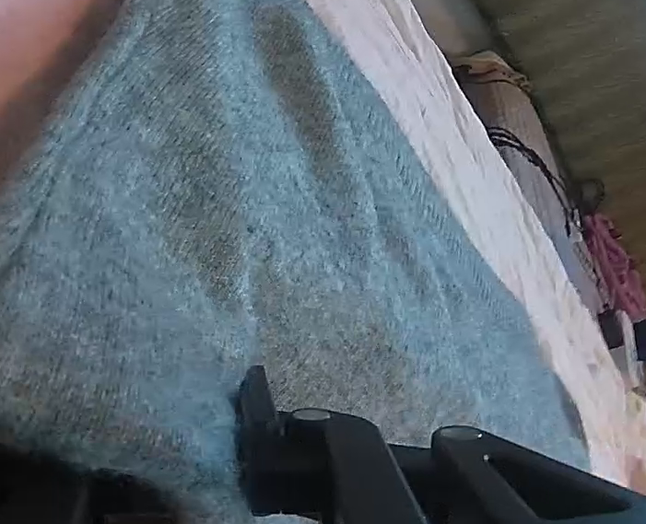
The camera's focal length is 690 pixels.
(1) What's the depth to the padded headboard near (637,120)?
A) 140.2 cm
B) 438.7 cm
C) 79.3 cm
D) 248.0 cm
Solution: A
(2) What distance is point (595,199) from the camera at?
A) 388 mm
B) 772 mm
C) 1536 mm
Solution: C
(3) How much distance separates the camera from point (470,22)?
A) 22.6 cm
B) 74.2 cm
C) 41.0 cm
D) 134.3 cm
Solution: D
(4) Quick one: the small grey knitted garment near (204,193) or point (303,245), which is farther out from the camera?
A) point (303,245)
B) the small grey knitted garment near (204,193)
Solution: A
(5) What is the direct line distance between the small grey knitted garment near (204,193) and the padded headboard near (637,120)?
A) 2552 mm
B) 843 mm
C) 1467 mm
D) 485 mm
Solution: C
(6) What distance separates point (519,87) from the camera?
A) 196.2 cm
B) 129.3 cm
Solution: B
